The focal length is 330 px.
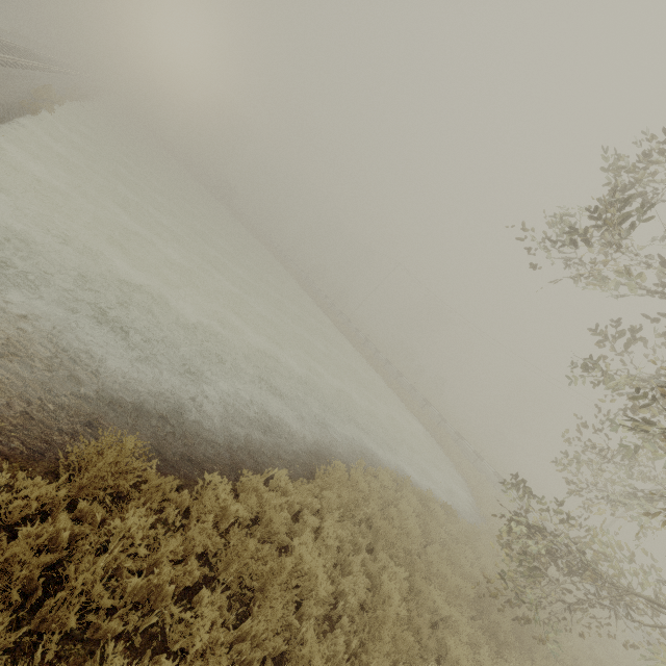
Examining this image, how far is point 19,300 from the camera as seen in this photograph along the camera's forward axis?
6.14m

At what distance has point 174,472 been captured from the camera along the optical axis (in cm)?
539

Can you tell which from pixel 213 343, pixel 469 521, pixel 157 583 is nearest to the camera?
pixel 157 583

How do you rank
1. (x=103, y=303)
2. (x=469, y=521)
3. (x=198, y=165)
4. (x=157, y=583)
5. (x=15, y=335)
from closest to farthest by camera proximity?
(x=157, y=583)
(x=15, y=335)
(x=103, y=303)
(x=469, y=521)
(x=198, y=165)

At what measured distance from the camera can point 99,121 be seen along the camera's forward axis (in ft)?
111

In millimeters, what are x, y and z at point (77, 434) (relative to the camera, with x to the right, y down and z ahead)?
(-3635, 1444, 4738)

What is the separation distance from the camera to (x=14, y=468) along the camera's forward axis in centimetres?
382

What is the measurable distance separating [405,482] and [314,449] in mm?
3659

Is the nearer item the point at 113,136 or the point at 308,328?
the point at 308,328

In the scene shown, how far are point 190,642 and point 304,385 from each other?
10189 mm

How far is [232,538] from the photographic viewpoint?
4.63m

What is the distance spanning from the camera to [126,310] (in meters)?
8.61

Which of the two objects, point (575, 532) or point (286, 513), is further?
point (575, 532)

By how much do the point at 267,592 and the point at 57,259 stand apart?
8.88m

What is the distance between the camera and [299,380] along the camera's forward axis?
45.3 ft

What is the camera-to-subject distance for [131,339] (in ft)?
25.1

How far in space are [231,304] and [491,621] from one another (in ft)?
47.9

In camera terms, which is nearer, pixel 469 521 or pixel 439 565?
pixel 439 565

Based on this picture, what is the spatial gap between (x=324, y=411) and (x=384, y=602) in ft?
23.1
